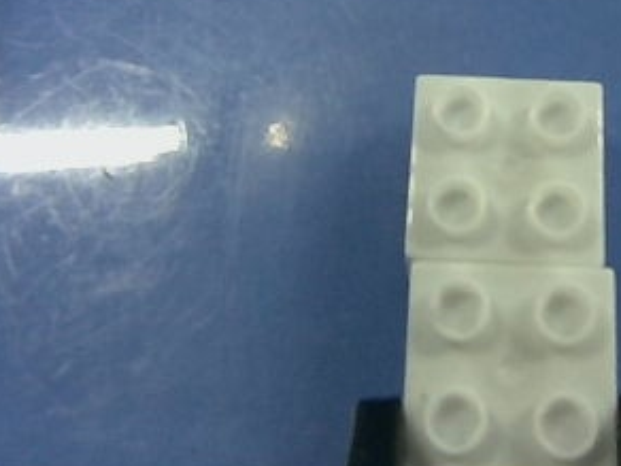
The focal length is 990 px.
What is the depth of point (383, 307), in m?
0.174
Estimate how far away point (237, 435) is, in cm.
16.6
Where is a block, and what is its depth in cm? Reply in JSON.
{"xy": [511, 381], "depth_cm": 14.6}
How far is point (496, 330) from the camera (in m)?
0.149
